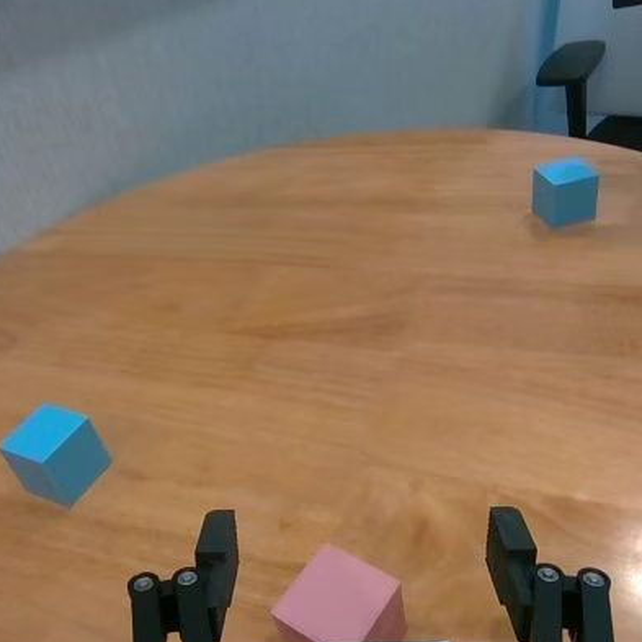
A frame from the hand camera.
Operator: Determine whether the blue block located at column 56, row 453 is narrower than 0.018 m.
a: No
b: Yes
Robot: a
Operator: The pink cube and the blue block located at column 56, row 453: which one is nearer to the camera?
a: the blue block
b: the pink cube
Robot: b
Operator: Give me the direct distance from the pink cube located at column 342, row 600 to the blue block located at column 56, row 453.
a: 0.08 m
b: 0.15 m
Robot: b
